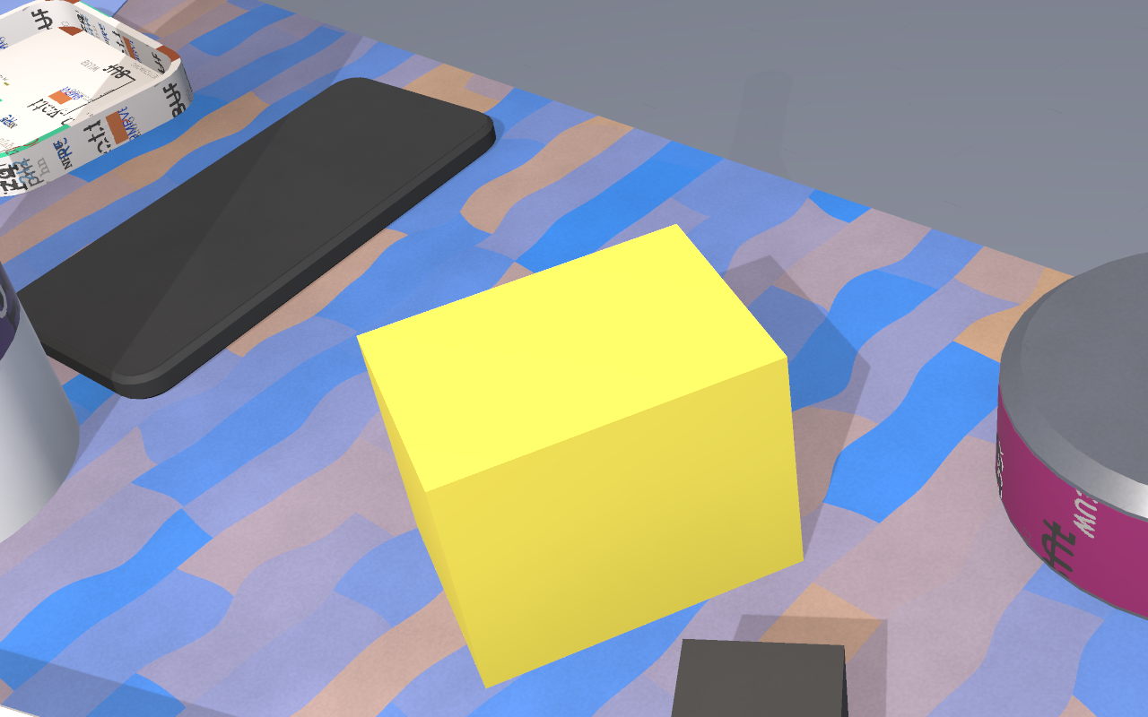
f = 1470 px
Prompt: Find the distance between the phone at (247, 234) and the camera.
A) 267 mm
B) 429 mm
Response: B

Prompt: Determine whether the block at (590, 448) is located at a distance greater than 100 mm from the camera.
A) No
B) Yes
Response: B

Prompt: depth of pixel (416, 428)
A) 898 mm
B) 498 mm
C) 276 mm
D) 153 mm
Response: C

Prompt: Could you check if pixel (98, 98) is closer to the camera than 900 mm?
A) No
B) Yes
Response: B

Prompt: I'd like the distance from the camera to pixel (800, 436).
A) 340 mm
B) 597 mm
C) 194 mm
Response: A

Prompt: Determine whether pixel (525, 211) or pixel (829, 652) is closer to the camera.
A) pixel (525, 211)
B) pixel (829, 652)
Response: B

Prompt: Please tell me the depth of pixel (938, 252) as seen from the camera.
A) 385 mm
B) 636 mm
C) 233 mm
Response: A

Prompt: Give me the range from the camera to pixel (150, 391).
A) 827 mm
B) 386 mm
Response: B

